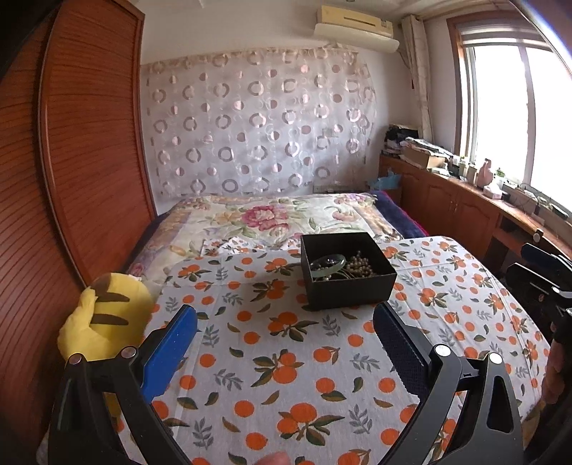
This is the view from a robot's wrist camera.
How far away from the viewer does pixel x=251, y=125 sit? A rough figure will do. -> 1.8 m
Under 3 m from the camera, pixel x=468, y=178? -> yes
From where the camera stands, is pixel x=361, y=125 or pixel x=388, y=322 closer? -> pixel x=388, y=322
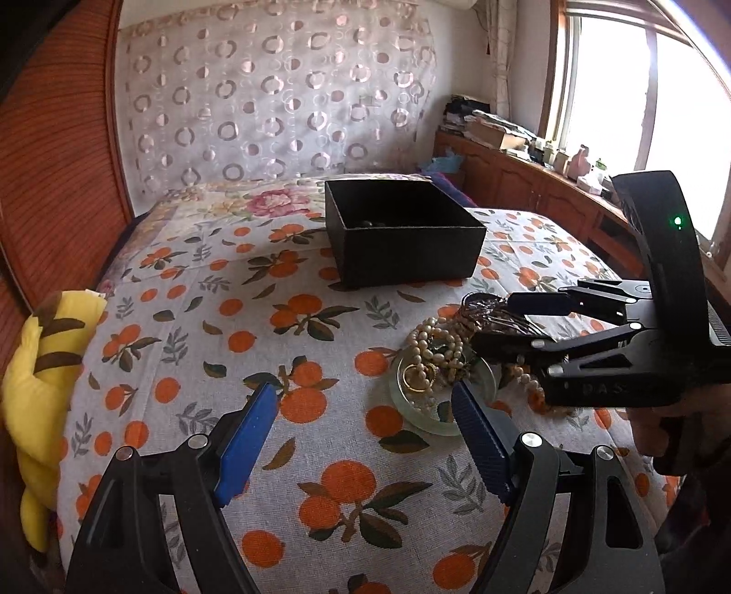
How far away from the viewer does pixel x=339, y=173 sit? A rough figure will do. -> 2.0 m
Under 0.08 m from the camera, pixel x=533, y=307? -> no
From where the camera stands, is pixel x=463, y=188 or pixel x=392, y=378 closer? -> pixel x=392, y=378
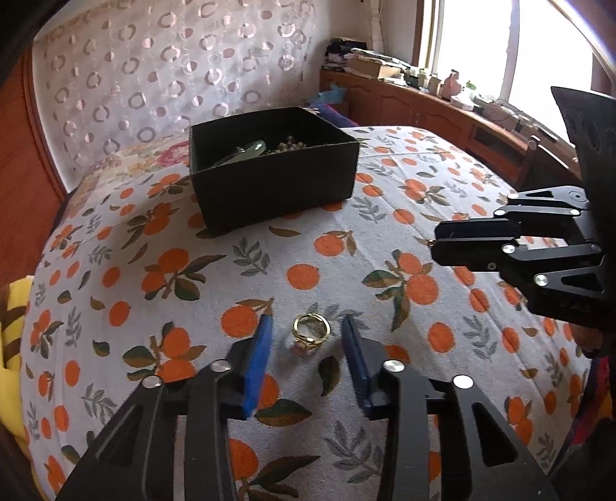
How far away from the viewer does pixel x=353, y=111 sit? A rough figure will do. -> 1.6 m
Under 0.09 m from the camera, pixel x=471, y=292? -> no
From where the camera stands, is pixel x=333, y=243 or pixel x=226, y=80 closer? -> pixel x=333, y=243
